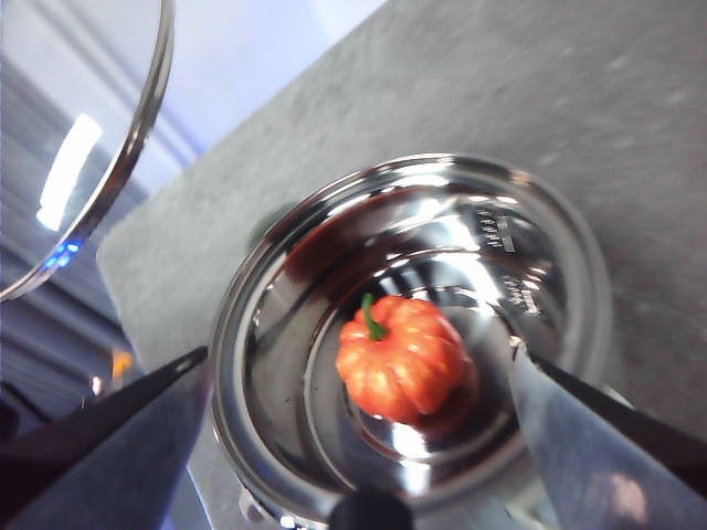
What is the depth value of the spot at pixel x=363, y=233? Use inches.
About 15.0 inches
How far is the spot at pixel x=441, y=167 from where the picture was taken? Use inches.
About 12.9 inches
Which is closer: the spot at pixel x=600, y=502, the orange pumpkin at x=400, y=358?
The spot at pixel x=600, y=502
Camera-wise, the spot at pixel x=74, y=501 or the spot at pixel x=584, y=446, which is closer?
The spot at pixel x=74, y=501
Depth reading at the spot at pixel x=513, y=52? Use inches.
About 23.5 inches
